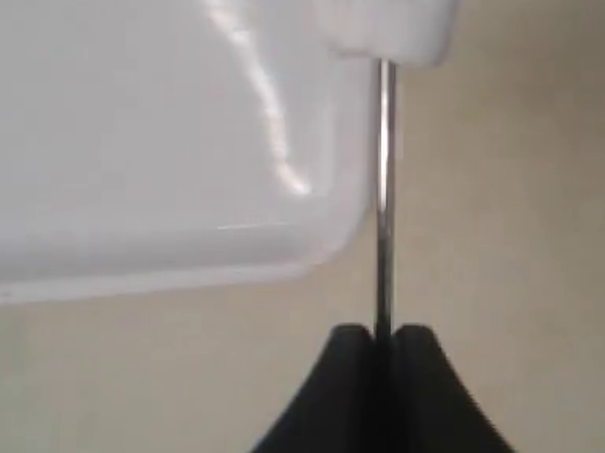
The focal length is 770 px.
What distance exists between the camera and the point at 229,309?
0.282 metres

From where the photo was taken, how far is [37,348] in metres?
0.262

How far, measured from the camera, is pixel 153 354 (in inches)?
10.84

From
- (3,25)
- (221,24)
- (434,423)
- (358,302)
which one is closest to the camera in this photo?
(434,423)

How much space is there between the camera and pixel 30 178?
253 mm

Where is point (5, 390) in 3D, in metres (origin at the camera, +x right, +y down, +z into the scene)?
(-0.093, 0.051, 0.261)

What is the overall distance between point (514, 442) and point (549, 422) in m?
0.019

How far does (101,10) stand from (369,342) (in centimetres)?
18.3

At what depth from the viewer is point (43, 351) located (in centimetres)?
26.3

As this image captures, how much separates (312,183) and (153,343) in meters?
0.078

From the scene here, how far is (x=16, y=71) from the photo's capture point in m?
0.248

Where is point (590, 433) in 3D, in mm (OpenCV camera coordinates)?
(130, 93, 348)

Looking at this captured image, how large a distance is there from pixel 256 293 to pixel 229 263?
0.018m

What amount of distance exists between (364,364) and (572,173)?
0.252 metres

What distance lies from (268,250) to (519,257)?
0.112 meters

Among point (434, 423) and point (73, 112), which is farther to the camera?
point (73, 112)

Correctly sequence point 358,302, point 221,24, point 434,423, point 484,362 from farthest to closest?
point 484,362
point 358,302
point 221,24
point 434,423

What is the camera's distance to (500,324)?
0.323 metres

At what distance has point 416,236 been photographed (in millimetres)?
305

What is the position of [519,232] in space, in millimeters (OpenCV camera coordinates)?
(91, 3, 321)

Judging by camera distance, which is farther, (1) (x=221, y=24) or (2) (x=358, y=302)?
(2) (x=358, y=302)

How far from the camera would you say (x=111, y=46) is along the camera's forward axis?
25.5cm

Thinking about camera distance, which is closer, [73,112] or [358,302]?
[73,112]
